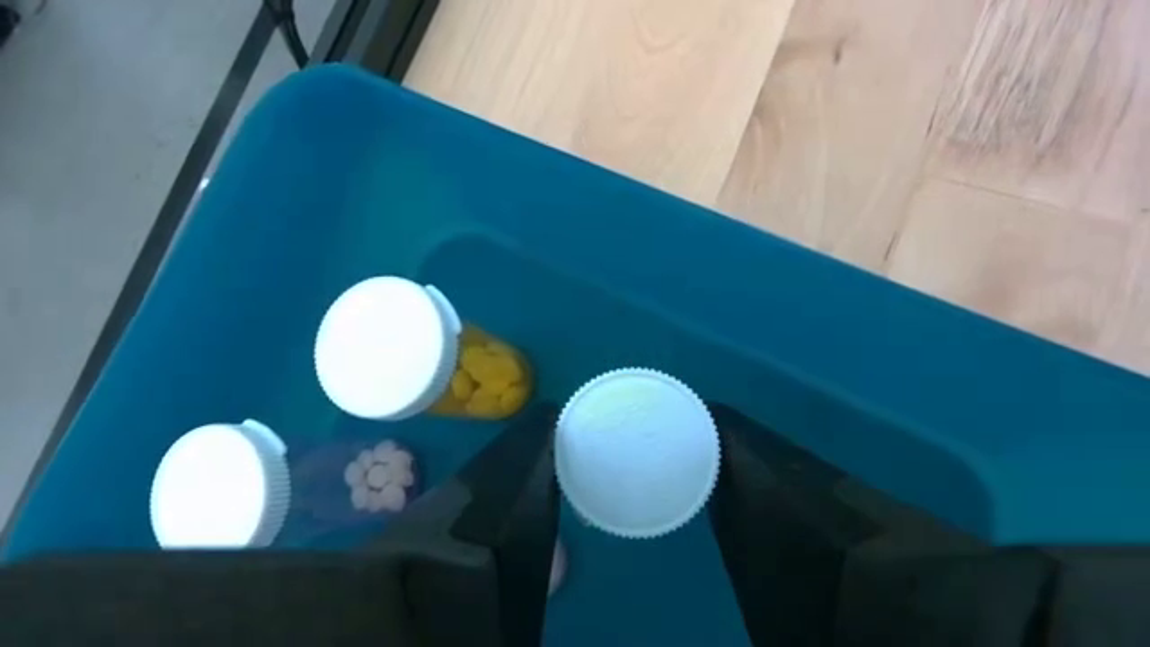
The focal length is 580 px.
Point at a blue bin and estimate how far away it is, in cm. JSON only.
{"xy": [333, 218], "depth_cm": 14.0}
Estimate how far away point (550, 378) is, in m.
0.161
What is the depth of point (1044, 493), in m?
0.124
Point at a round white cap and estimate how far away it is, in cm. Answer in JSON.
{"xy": [636, 434], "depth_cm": 9.3}
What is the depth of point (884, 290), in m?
0.084
